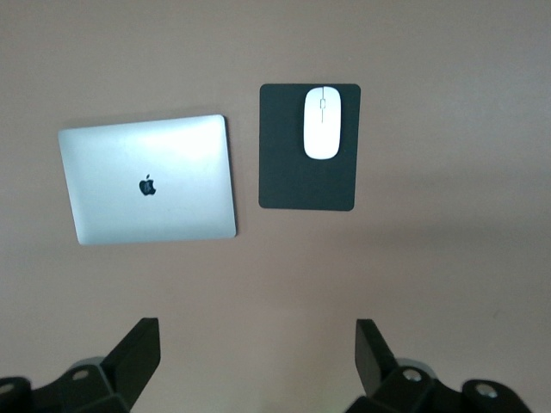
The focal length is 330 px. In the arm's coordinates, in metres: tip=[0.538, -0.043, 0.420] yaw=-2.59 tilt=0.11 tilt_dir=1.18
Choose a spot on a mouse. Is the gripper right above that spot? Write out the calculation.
Mouse: pixel (322, 103)
Where the gripper would land: (294, 208)
Error right in the image ≈ 0.048 m
Error up in the image ≈ 0.172 m
Image right, in the arm's axes = (cos(yaw), sin(yaw)) = (cos(-2.59), sin(-2.59)) = (-0.852, -0.524)
Image up, in the arm's axes = (-sin(yaw), cos(yaw)) = (0.524, -0.852)
Move = error right × image right + error up × image up = 0.048 × (-0.852, -0.524) + 0.172 × (0.524, -0.852) = (0.049, -0.172) m
New position = tip + move = (0.538, -0.043) + (0.049, -0.172) = (0.587, -0.215) m
Length of the move = √(0.049² + (-0.172)²) = 0.179 m
Lined up (within 0.02 m)? 0.179 ≥ 0.02, so no
